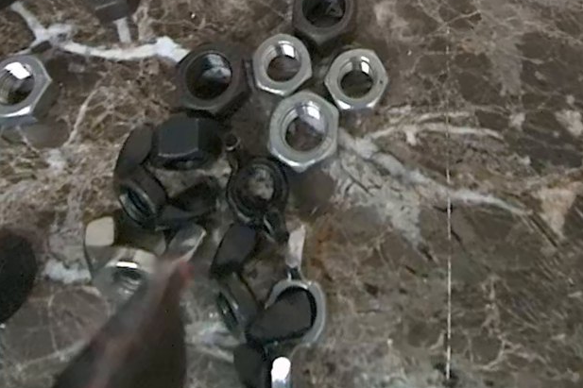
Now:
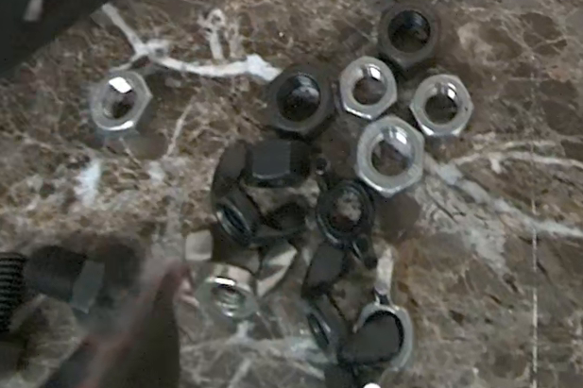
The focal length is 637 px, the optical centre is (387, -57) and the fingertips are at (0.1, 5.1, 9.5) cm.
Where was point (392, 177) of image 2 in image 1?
[306, 152]
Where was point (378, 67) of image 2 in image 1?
[292, 44]
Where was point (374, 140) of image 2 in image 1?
[288, 116]
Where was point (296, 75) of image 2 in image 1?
[206, 53]
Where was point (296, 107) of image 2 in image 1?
[207, 88]
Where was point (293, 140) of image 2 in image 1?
[202, 117]
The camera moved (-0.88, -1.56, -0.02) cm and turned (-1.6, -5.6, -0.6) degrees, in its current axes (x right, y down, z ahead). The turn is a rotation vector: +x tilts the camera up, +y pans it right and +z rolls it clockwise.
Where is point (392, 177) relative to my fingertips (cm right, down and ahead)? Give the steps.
Same point in image 1: (306, 152)
Lens distortion: small
Without the rotation = (306, 152) rotated by (1.6, 5.6, 0.6) degrees = (367, 130)
Parallax in y = 130 - 177 = -47 px
Pixels from centre = 130 - (-57) = 187 px
Depth = (focal length * move down - pixels from centre * move ahead) / parallax = (637 * (-1.56) - 187 * (-0.02)) / (-47) = (-993.72 - (-3.74)) / (-47) = -989.98 / (-47) = 21.1 cm
Right of the camera ≈ 0.2 cm
Down from the camera ≈ 7.3 cm
Offset = (right, down, depth) - fingertips = (0.2, 7.3, 21.1) - (0.1, 5.1, 9.5) = (0.1, 2.2, 11.6) cm
Would closing now pinch that exact spot? no
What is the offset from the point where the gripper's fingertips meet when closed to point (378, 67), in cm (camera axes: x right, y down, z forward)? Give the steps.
Same point in image 1: (292, 44)
Lens distortion: small
Without the rotation = (292, 44) rotated by (1.6, 5.6, 0.6) degrees = (354, 24)
Parallax in y = 24 - 67 = -43 px
Pixels from centre = 24 - (-57) = 81 px
Depth = (focal length * move down - pixels from centre * move ahead) / parallax = (637 * (-1.56) - 81 * (-0.02)) / (-43) = (-993.72 - (-1.62)) / (-43) = -992.1 / (-43) = 23.1 cm
Right of the camera ≈ -0.3 cm
Down from the camera ≈ 4.2 cm
Offset = (right, down, depth) - fingertips = (-0.3, 4.2, 23.1) - (0.1, 5.1, 9.5) = (-0.4, -0.9, 13.6) cm
Would closing now pinch that exact spot? no
